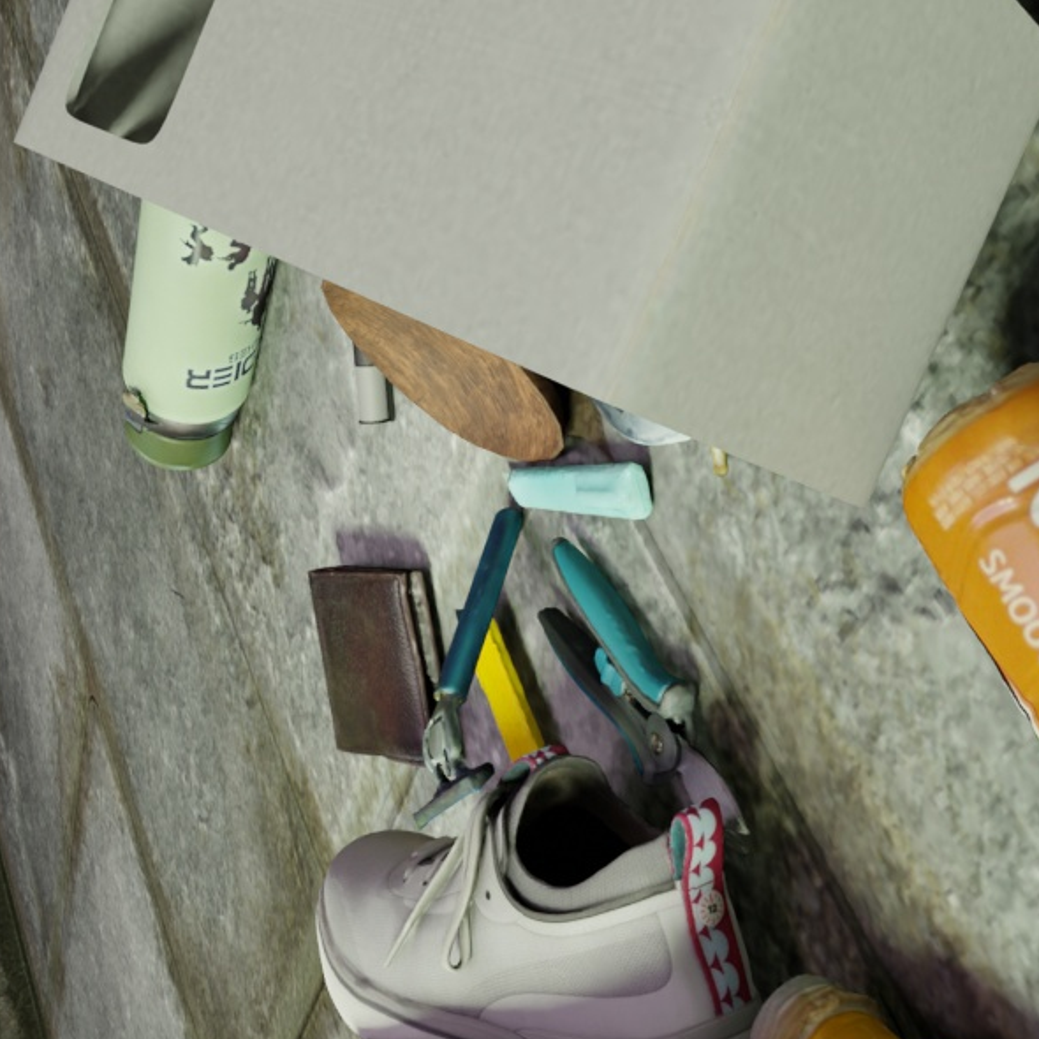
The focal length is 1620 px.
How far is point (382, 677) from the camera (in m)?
0.80
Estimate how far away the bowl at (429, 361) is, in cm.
62.7
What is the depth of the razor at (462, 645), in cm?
62.9
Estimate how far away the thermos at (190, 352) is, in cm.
91.9
